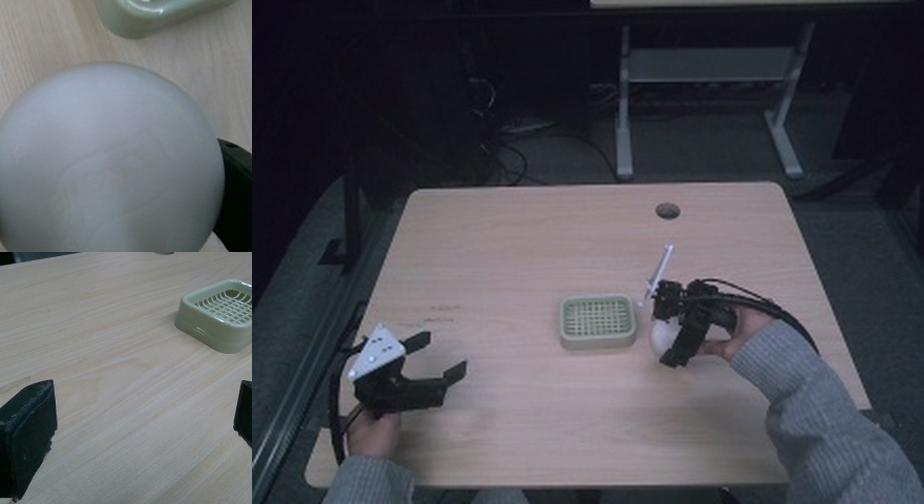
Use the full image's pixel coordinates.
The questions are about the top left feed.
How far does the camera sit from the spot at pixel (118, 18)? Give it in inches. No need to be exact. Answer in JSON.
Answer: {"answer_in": 6}
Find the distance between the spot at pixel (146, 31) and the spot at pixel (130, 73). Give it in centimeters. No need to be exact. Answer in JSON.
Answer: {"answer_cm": 9}
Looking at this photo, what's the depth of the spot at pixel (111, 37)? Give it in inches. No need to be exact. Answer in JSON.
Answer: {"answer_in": 6}
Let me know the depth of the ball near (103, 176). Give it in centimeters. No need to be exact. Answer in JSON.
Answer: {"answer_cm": 6}
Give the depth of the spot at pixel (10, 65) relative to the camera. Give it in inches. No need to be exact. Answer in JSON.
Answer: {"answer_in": 6}
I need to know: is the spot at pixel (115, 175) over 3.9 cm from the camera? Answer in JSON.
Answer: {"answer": true}
